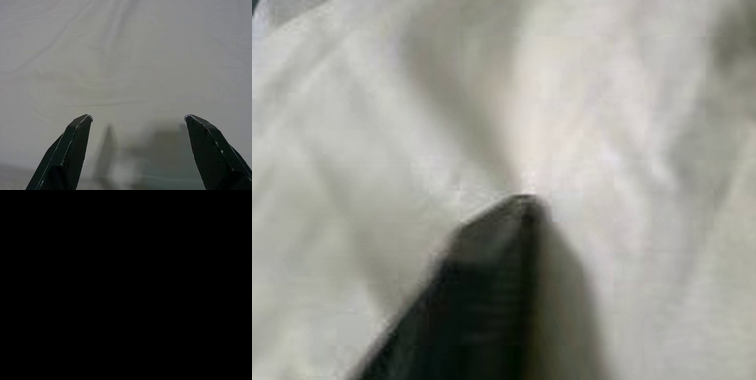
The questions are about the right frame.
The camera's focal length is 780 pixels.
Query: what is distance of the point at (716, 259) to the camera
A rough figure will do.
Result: 94mm
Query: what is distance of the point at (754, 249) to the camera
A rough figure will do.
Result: 93mm
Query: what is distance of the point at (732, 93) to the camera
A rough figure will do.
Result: 107mm
